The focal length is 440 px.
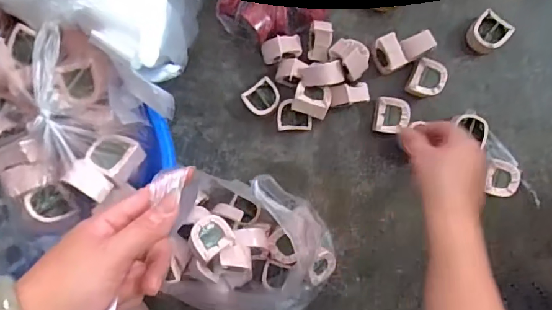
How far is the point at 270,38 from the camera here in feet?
1.85

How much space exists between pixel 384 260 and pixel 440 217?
25.3cm

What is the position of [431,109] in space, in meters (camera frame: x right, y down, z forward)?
(0.215, -0.063, 0.605)

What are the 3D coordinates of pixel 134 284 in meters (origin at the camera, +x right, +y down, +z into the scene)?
(-0.098, 0.090, 0.303)

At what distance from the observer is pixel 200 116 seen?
0.62 meters

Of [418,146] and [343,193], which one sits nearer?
[418,146]

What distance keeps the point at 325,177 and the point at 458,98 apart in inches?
8.42

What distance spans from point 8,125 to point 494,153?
58.4 cm

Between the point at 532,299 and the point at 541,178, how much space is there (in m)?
0.16

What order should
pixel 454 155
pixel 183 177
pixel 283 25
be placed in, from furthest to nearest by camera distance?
pixel 283 25 > pixel 454 155 > pixel 183 177

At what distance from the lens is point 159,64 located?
433 millimetres

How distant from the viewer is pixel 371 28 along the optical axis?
2.045ft

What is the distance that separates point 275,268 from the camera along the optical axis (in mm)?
581

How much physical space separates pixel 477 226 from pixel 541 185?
28.4 centimetres

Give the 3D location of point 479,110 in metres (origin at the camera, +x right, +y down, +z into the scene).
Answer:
(0.280, -0.062, 0.600)

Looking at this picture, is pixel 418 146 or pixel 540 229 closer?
pixel 418 146

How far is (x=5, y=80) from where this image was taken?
43.6 cm

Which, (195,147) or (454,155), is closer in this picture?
(454,155)

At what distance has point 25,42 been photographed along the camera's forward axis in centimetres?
45.2

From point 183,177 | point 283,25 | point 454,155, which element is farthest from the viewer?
point 283,25

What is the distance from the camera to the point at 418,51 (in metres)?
0.56

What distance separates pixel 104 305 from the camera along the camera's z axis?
26.8 centimetres

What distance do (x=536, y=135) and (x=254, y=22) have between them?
41.1 cm
